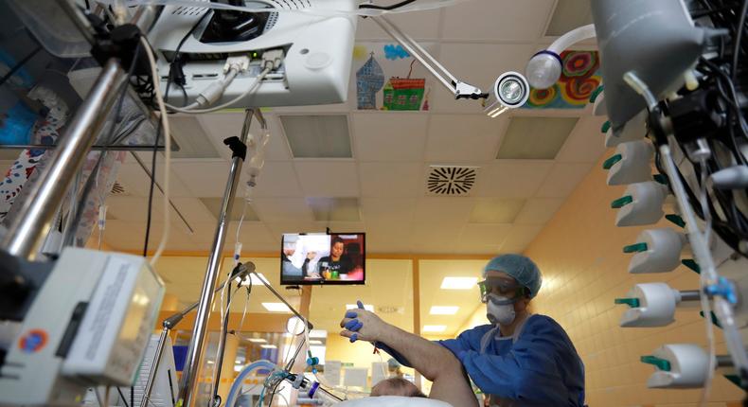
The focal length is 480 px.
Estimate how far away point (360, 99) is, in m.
2.759
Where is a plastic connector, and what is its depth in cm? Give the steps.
Location: (656, 251)
Edges: (629, 266), (685, 237)
Size in the image = sqrt((685 - 629)^2 + (266 - 237)^2) = 63 px
Actual size: about 12.3 cm
Depth = focal length * actual size / size in the image = 480 * 12.3 / 63 = 93.7 cm
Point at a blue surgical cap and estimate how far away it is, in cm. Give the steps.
Location: (517, 271)
Edges: (491, 258), (542, 282)
Size in the image = sqrt((542 - 491)^2 + (282 - 258)^2) = 56 px
Actual size: about 21.6 cm
Depth = focal length * actual size / size in the image = 480 * 21.6 / 56 = 185.1 cm
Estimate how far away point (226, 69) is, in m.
0.969
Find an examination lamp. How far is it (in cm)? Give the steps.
Location: (507, 94)
Edges: (487, 114), (524, 77)
Size in the image = sqrt((524 - 487)^2 + (114 - 77)^2) = 52 px
Actual size: about 13.3 cm
Depth = focal length * actual size / size in the image = 480 * 13.3 / 52 = 122.8 cm
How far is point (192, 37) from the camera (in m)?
1.015
